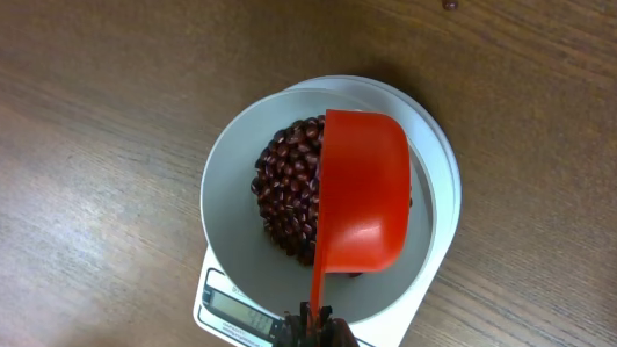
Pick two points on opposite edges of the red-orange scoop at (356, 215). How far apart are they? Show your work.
Real size ≈ 2.7 cm
Opposite edges: (319, 213), (408, 220)
Size in the image = √((408 - 319)² + (220 - 213)²) = 89 px
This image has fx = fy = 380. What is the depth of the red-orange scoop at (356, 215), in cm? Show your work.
Depth = focal length · real size / size in the image = 380 · 2.7 / 89 = 11.5 cm
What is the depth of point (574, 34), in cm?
21.4
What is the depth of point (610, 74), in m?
0.21
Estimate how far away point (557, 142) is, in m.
0.23
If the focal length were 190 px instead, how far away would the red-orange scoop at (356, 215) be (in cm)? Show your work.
Depth = focal length · real size / size in the image = 190 · 2.7 / 89 = 5.8 cm
